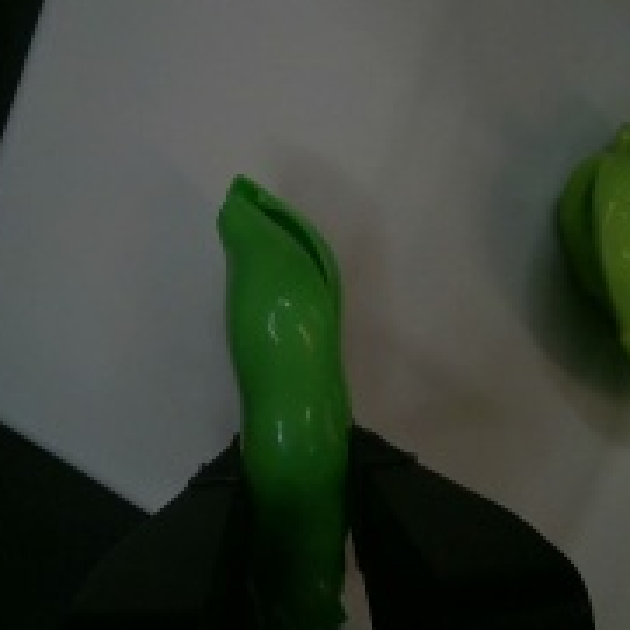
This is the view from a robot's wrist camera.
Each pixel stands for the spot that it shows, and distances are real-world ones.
Q1. Based on this photo, what's the distance between pixel (147, 127) and pixel (113, 436)? Roughly is fine. Tell me briefly.
A1. Close to 7 cm.

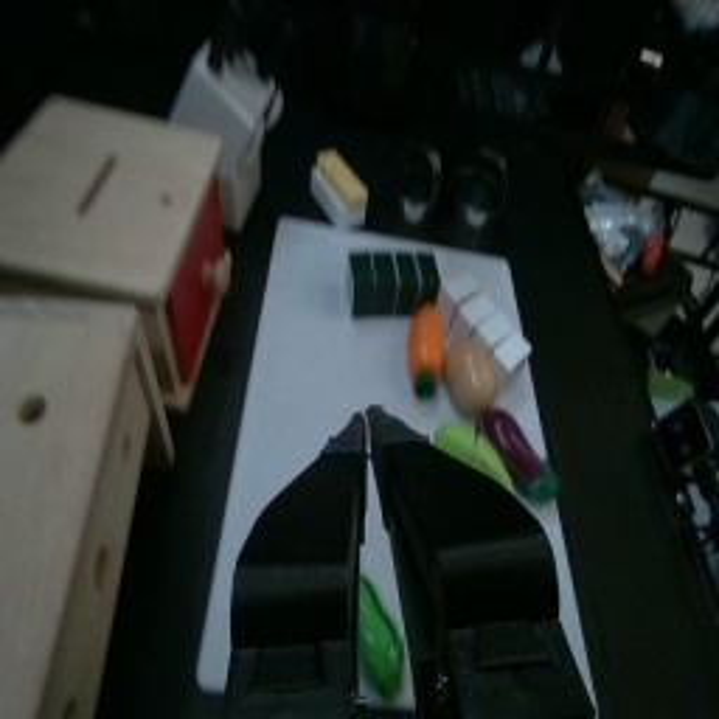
Q2. Based on this photo, what's the distance between pixel (476, 594) and pixel (344, 605)? Roughly is fine. Tell me briefly.
A2. Close to 2 cm.

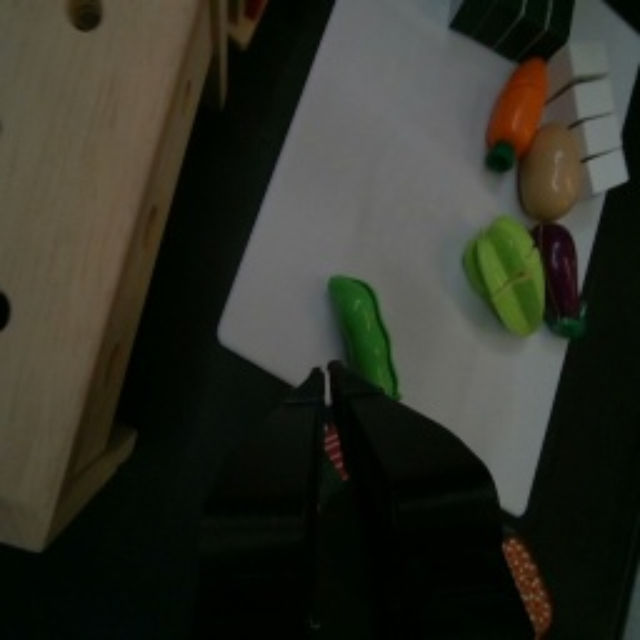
Q3. Based on this photo, what's the distance between the white board seen at (401, 151) and the pea seen at (363, 333)? Roughly is fine. Tell me briefly.
A3. Close to 12 cm.

